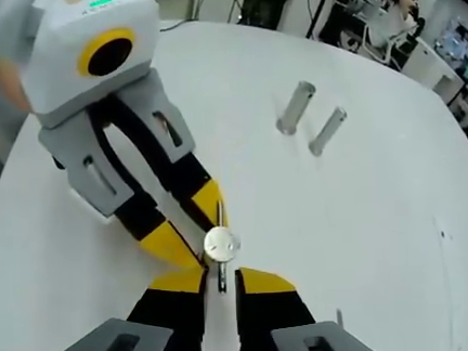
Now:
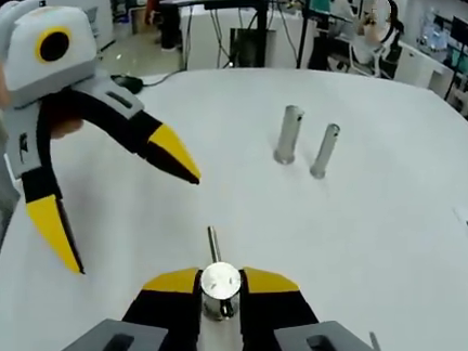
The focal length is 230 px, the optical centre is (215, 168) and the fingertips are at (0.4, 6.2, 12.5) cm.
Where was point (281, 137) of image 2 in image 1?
[288, 108]
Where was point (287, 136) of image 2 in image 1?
[294, 109]
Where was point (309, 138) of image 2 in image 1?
[313, 114]
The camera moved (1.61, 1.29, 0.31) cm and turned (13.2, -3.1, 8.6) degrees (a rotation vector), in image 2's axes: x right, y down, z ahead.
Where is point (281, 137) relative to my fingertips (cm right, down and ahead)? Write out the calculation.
Same point in image 1: (288, 108)
Lens distortion: too large to triangulate
Estimated depth ≈ 23.6 cm
Right of the camera ≈ 7.0 cm
Down from the camera ≈ -3.3 cm
Offset = (right, down, depth) − fingertips = (7.0, -3.3, 23.6) − (0.4, 6.2, 12.5) = (6.6, -9.5, 11.1) cm
Between the fingers? no
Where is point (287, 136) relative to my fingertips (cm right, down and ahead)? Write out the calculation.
Same point in image 1: (294, 109)
Lens distortion: too large to triangulate
Estimated depth ≈ 22.9 cm
Right of the camera ≈ 7.4 cm
Down from the camera ≈ -3.3 cm
Offset = (right, down, depth) − fingertips = (7.4, -3.3, 22.9) − (0.4, 6.2, 12.5) = (7.0, -9.5, 10.4) cm
Between the fingers? no
